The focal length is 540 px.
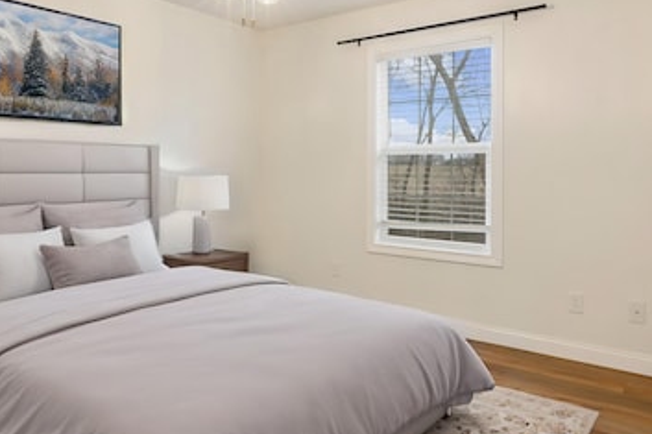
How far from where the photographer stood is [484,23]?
402cm

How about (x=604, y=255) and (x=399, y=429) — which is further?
(x=604, y=255)

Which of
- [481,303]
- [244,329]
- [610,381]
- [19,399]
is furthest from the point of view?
[481,303]

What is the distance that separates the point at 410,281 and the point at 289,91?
2.00 meters

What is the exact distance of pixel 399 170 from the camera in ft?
15.1

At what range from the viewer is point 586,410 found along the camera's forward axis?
3.09 metres

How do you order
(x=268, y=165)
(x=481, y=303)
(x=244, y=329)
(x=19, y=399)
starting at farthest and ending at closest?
(x=268, y=165), (x=481, y=303), (x=244, y=329), (x=19, y=399)

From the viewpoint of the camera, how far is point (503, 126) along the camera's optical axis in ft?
13.3

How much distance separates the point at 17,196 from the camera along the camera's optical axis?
3.16 meters

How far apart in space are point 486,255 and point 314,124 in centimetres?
180

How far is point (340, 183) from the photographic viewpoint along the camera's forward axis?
474 cm

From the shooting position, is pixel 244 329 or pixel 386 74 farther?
pixel 386 74

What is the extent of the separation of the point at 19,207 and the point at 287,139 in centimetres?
250

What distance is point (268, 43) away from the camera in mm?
5052

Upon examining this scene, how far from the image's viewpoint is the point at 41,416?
1579 mm

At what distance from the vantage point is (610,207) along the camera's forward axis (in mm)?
3720

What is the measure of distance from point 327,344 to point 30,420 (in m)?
1.05

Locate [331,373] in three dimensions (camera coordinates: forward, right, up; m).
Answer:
(1.95, 0.01, -0.54)

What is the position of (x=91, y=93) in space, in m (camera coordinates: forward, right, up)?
(3.61, -1.67, 0.88)

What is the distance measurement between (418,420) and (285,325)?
0.75 m

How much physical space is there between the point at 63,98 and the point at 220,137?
1.53 m

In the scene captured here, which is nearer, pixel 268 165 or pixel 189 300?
pixel 189 300

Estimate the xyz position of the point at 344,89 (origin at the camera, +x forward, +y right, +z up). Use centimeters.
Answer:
(465, 14, 110)
